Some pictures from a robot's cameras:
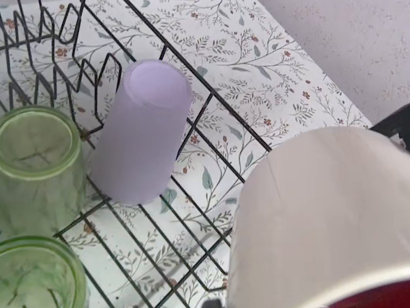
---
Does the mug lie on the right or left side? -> Right
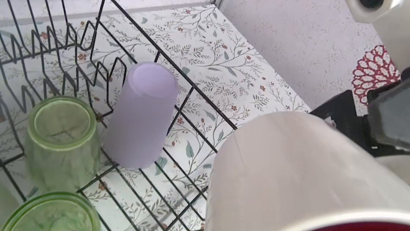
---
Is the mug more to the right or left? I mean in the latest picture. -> Right
